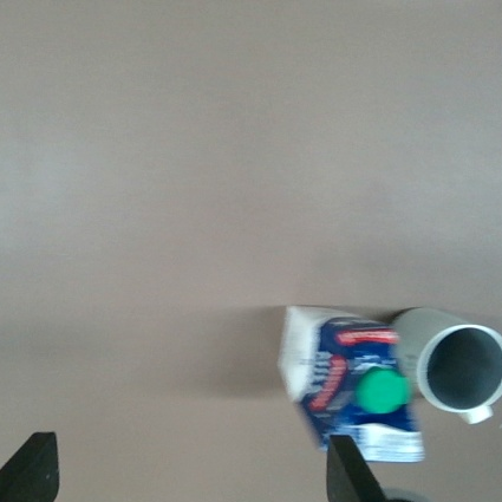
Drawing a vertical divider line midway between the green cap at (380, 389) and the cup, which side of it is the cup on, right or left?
Right

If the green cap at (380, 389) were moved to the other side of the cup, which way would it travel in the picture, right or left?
Right

